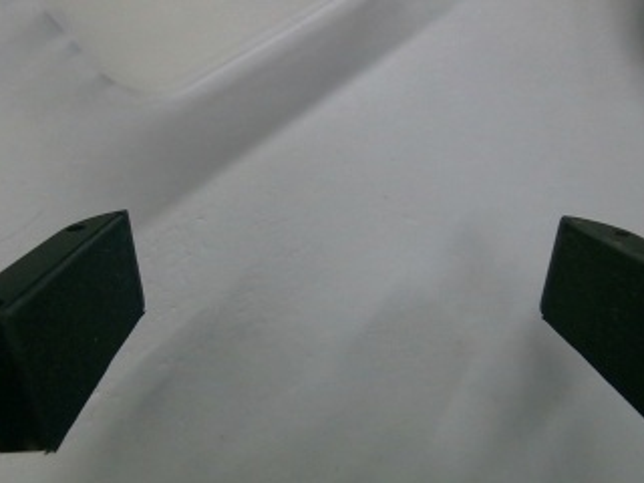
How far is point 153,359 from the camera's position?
114 mm

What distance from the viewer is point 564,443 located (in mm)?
105

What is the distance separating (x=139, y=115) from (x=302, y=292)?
0.292 feet

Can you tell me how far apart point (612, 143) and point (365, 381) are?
0.376ft

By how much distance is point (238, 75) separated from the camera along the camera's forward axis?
0.531ft

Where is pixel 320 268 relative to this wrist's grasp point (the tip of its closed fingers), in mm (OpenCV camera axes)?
(-8, 6, 14)

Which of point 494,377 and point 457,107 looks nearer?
point 494,377

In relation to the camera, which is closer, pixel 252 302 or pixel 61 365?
pixel 61 365

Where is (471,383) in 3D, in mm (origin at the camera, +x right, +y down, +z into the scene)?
(38, 36, 111)

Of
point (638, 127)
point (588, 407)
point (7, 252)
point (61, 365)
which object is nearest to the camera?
point (61, 365)

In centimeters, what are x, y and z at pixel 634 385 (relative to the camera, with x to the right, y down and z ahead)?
(5.2, 2.4, 7.4)

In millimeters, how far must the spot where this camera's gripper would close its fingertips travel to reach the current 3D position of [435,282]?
29

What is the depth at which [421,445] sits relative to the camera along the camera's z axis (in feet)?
0.344

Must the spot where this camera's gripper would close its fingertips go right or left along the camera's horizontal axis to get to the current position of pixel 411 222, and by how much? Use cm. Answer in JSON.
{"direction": "right", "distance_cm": 2.0}

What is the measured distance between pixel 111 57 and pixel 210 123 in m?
0.037

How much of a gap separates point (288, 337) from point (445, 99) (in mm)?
100

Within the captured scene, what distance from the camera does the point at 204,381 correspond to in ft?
0.367

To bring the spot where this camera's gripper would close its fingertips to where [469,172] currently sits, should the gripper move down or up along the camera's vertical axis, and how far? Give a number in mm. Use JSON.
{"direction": "up", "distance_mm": 24}

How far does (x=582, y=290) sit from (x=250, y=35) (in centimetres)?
13.9

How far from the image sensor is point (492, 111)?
15.3 cm

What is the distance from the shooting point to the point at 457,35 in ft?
0.562

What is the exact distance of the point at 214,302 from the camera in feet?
0.399

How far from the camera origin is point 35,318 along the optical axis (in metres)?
0.060

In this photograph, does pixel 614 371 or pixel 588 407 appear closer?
pixel 614 371

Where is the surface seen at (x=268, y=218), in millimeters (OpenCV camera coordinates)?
(-16, -7, 134)

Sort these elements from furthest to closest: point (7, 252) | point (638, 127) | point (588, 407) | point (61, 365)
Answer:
point (638, 127), point (7, 252), point (588, 407), point (61, 365)
